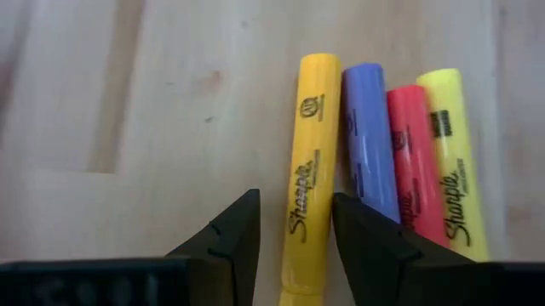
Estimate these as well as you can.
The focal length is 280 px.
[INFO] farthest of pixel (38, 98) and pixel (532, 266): pixel (38, 98)
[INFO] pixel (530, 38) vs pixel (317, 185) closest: pixel (317, 185)
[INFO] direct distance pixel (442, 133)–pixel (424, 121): 0.9 centimetres
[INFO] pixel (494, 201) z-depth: 13.4 centimetres
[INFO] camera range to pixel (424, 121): 11.2 centimetres
